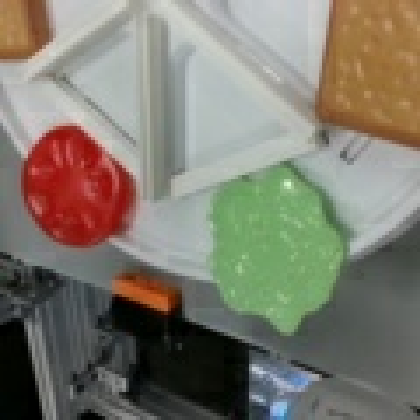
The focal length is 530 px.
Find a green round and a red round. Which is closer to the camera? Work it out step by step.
Green round: at (278, 257), depth ≈ 23.1 cm
Red round: at (78, 197), depth ≈ 28.4 cm
Compare the depths: 23.1 < 28.4
Closer to the camera: green round
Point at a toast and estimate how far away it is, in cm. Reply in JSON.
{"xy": [372, 75], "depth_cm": 17.6}
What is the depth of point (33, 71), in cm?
25.6
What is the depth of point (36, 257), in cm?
49.7
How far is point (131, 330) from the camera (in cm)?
43.2
